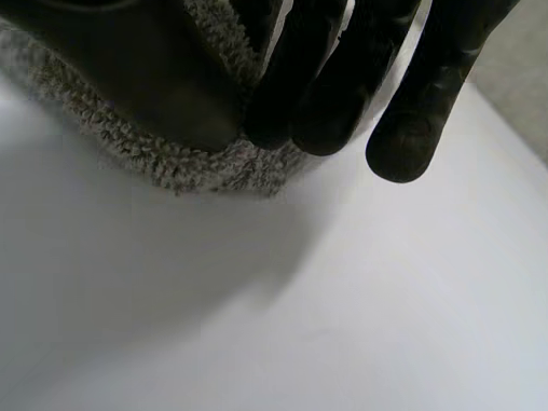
What is the distance between the surface at (187, 243) and the surface at (540, 391), measured point to point? Reply in plain English.
It comes to 0.187 meters.
Would you say the surface at (187, 243) or the surface at (540, 391) is farther from the camera? Reply in plain English.
The surface at (540, 391) is deeper.
For this image, is the surface at (309, 293) less than 0.2 meters away from the camera? (yes/no)
yes
Which one is farther, camera-wise: the surface at (545, 120) or the surface at (174, 381)? Reply in plain English.
My answer is the surface at (545, 120).
I'd like the distance from the camera to the surface at (342, 372). Reply in plain English.
0.139 meters, roughly.
How far off is the surface at (434, 223) from whoever took this picture? Reply in plain English.
That's 0.240 meters.
